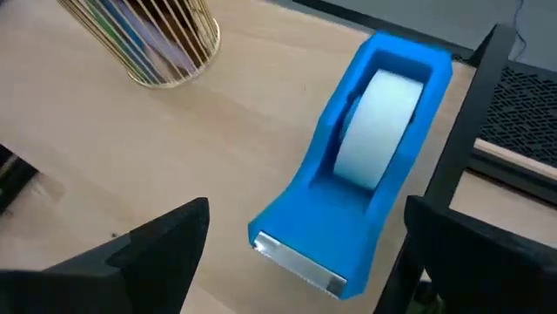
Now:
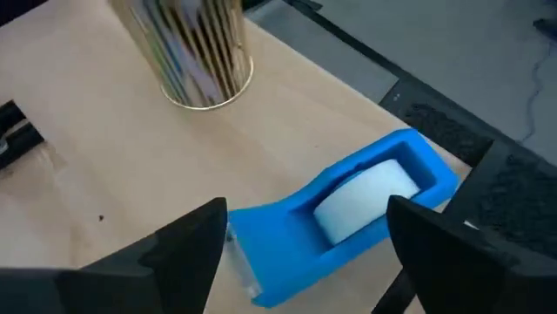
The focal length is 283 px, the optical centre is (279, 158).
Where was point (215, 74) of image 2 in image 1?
[179, 41]
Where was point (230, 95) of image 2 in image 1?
[201, 61]
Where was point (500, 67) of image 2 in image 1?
out of view
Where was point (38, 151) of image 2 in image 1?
[33, 186]
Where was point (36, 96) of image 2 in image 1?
[1, 120]
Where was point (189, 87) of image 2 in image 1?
[156, 62]
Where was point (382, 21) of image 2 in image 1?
out of view
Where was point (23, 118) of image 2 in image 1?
[9, 154]
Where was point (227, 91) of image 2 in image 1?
[198, 57]
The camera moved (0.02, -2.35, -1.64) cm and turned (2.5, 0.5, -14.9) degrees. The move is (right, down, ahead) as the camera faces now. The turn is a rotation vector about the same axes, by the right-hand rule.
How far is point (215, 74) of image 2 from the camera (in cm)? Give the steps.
In image 1: (179, 41)
Lens distortion: small
With the camera's turn undone = (179, 41) rotated by (-2.5, -0.5, 14.9) degrees = (210, 33)
Parallax in y = 33 - 74 = -41 px
Pixels from centre = 33 - 158 = -125 px
Depth = (focal length × move down - pixels from centre × move ahead) / parallax = (283 × (-2.35) - (-125) × (-1.64)) / (-41) = (-665.05 - 205) / (-41) = -870.05 / (-41) = 21.2 cm
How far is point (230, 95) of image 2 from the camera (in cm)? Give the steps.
In image 1: (201, 61)
Lens distortion: small
With the camera's turn undone = (201, 61) rotated by (-2.5, -0.5, 14.9) degrees = (225, 58)
Parallax in y = 58 - 95 = -37 px
Pixels from centre = 58 - 158 = -100 px
Depth = (focal length × move down - pixels from centre × move ahead) / parallax = (283 × (-2.35) - (-100) × (-1.64)) / (-37) = (-665.05 - 164) / (-37) = -829.05 / (-37) = 22.4 cm
